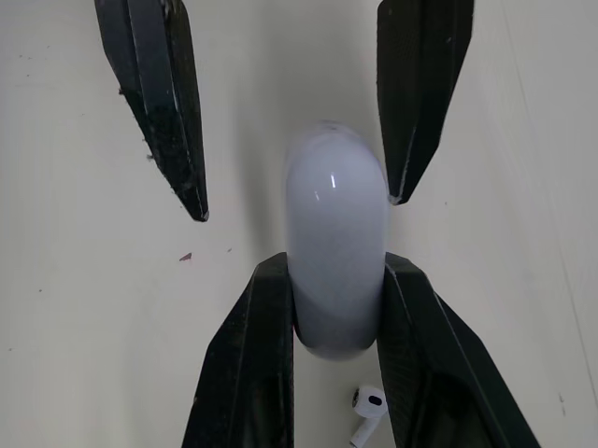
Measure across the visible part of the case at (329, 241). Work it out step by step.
True span ≈ 2.0 cm
Edge pixels: (286, 241), (386, 241)
Span in the image = 386 − 286 = 100 px
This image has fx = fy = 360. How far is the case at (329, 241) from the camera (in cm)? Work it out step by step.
Distance from the camera = focal length × true span / span in the image = 360 × 2.0 / 100 = 7.2 cm
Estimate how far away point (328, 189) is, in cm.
6.8
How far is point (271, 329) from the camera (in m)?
0.063
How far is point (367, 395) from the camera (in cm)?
16.0
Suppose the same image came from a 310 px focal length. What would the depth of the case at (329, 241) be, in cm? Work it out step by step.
Distance from the camera = focal length × true span / span in the image = 310 × 2.0 / 100 = 6.2 cm
